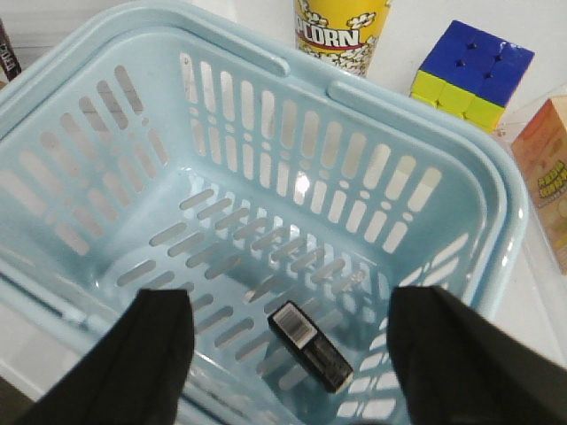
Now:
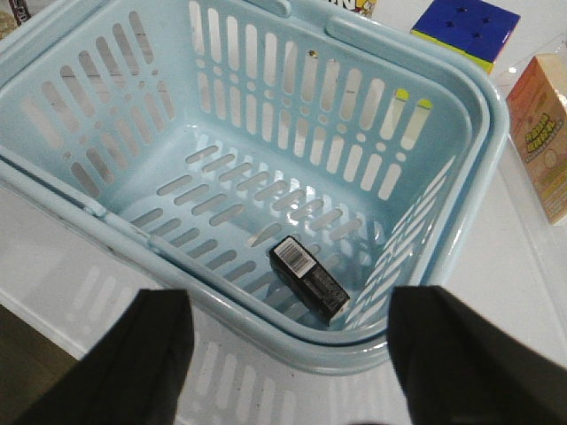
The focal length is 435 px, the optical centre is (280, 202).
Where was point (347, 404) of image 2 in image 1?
out of view
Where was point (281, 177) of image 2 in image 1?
[280, 224]
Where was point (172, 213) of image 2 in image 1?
[165, 266]
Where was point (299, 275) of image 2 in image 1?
[300, 346]
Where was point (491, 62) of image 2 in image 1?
[503, 106]
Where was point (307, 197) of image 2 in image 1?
[308, 246]
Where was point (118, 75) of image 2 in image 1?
[104, 131]
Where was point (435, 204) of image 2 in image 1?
hidden
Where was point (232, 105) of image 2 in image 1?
[228, 151]
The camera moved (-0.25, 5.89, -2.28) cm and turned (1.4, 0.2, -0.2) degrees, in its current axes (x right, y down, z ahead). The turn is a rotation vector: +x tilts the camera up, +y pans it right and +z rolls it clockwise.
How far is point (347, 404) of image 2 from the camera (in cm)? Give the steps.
In image 1: out of view, so can't triangulate
Depth: about 36.0 cm
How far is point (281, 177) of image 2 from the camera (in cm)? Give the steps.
In image 1: (280, 224)
Lens distortion: small
Corrected for the turn = (280, 224) rotated by (-1.4, -0.2, 0.2) degrees = (278, 235)
Shift in y = 235 - 177 = 58 px
Pixels from centre = 235 - 202 = 33 px
Depth = (focal length * move down - pixels from centre * move ahead) / shift = (435 * 5.89 - 33 * (-2.28)) / 58 = (2562.15 - (-75.24)) / 58 = 2637.39 / 58 = 45.5 cm
